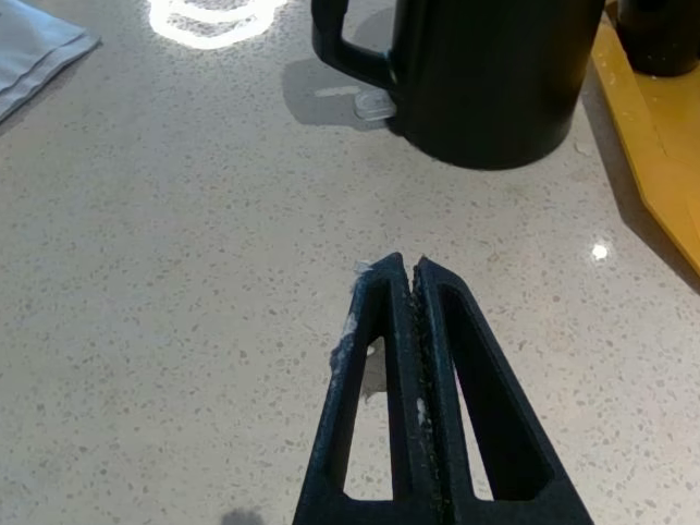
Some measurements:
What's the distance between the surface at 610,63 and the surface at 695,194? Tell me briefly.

Just about 117 mm.

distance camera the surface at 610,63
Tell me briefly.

Somewhere near 531 mm.

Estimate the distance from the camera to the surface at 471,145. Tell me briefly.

Maybe 487 mm.

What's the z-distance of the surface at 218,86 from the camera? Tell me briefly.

554 mm.

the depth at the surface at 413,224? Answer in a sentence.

It's about 473 mm away.

